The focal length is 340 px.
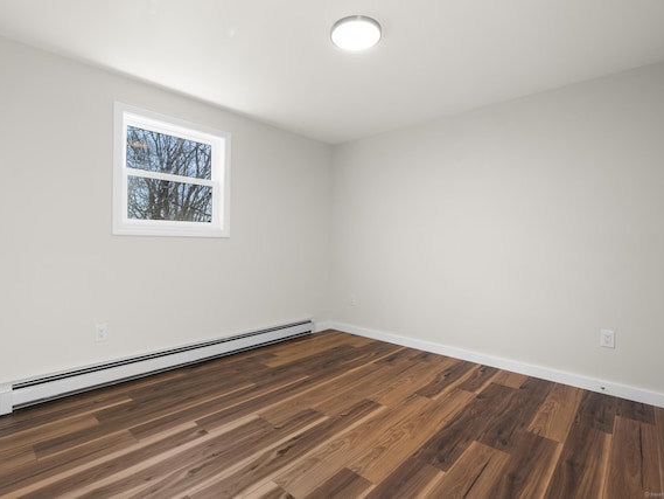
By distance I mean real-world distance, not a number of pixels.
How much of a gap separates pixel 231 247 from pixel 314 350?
1.37 metres

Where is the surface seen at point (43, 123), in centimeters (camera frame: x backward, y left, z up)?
(-236, 198, 86)

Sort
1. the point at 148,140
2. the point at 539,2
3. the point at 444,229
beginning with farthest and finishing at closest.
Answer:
the point at 444,229, the point at 148,140, the point at 539,2

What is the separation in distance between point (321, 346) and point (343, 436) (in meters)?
1.78

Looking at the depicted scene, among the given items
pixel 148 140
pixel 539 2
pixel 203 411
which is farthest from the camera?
pixel 148 140

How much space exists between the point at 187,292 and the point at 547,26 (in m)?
3.32

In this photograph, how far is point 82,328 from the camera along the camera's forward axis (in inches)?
101

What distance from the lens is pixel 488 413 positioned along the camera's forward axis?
2301mm

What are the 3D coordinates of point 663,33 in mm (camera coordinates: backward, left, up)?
(-2102, -2026, 1320)

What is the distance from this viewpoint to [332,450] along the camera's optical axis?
185 cm

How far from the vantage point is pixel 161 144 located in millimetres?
3077

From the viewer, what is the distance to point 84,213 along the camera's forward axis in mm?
2552

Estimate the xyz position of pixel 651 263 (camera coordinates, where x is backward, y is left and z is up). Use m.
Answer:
(-2.45, -2.27, -0.10)

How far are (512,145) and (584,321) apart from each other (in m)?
1.59

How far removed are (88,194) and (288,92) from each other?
70.1 inches

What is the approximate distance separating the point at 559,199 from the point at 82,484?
141 inches

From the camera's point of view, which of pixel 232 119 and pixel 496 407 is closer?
pixel 496 407

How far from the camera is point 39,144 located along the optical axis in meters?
2.35

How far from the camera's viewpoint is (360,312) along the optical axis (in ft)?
14.0

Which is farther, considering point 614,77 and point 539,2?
point 614,77

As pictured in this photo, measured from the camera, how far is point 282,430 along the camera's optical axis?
205 cm

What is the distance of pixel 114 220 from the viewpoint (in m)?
2.70

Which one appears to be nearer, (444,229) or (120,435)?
(120,435)
